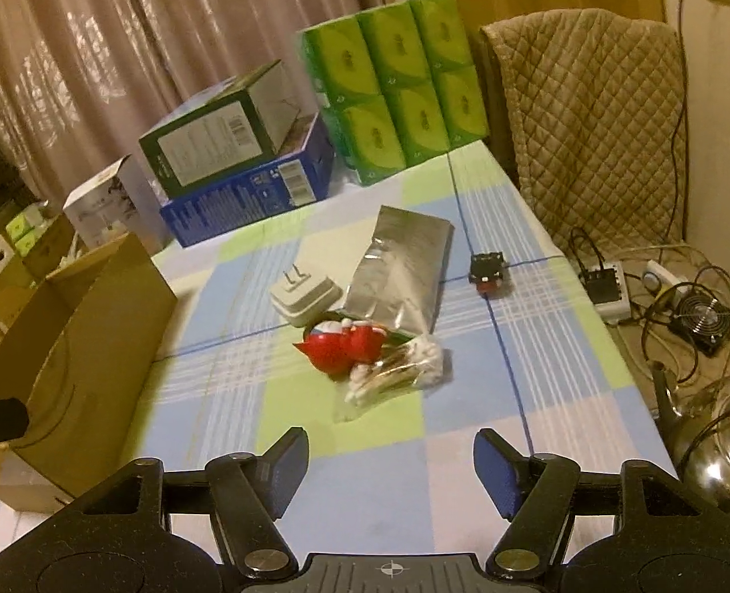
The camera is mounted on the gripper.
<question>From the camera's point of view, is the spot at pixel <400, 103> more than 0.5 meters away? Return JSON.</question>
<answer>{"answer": true}</answer>
